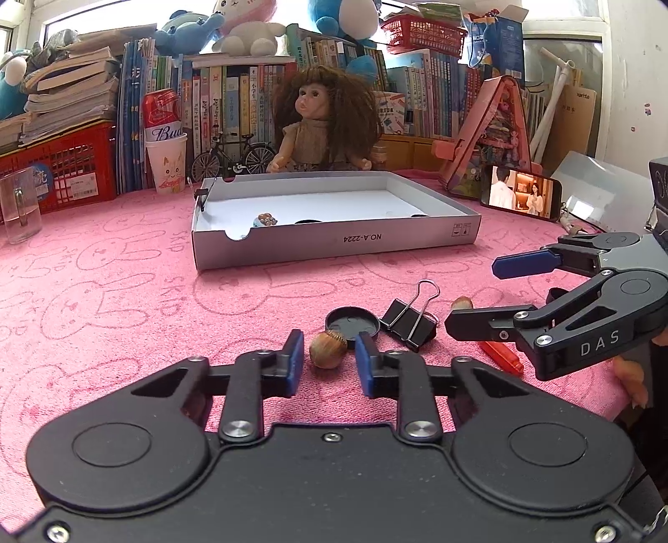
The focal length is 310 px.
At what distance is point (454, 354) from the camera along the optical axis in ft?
0.57

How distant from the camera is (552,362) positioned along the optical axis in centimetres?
10.0

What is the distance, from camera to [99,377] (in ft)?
0.43

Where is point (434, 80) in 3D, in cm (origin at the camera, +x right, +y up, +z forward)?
(24.7, 44.3, 63.4)

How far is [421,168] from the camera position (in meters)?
0.68

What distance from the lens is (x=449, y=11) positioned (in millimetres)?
474

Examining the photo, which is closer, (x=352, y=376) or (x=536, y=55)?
(x=352, y=376)

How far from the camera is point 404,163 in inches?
26.25

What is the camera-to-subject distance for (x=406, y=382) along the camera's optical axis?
8.3 centimetres

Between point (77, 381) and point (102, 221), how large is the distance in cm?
31.6

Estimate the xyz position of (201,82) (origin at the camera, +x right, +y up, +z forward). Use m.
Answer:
(-0.252, 0.347, 0.486)

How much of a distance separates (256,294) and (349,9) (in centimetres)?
65.8

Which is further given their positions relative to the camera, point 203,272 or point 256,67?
point 256,67

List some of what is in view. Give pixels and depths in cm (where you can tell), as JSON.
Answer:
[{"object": "black binder clip", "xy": [409, 322], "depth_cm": 18.2}, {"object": "red basket", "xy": [59, 167]}, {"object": "black round cap", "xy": [352, 327]}, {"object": "doll", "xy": [324, 125], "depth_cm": 50.2}, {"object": "glass mug", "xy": [19, 213]}, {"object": "grey cardboard tray", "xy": [334, 244], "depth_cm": 27.2}]

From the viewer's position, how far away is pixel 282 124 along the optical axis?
0.53 metres

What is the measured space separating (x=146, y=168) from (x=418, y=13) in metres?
0.70

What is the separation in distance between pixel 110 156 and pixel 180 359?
493 mm
